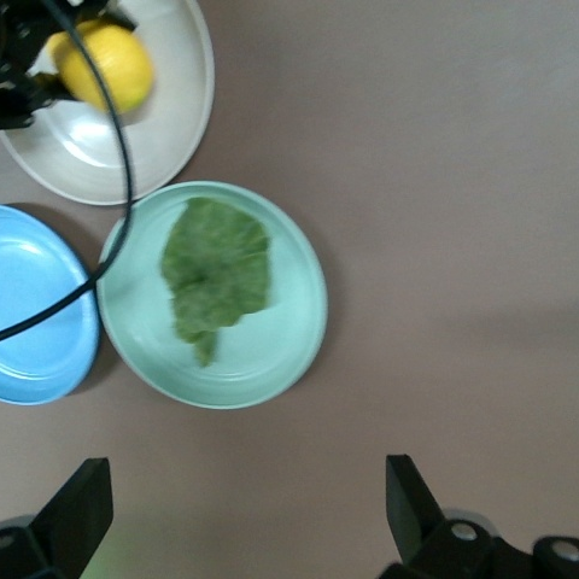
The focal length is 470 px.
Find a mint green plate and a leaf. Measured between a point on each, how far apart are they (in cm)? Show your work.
Mint green plate: pixel (265, 352), depth: about 39.8 cm
Leaf: pixel (214, 256), depth: about 37.8 cm
Offset in the image plane: about 9.1 cm
Depth offset = 39.8 - 37.8 = 2.0 cm
Distance = sqrt(offset in the image plane^2 + depth offset^2) = sqrt(9.1^2 + 2.0^2) = 9.3 cm
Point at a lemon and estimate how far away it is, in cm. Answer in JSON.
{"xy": [123, 60], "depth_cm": 32.2}
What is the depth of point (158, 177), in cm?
36.7
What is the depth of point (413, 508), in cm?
11.6
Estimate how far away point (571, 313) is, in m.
0.35
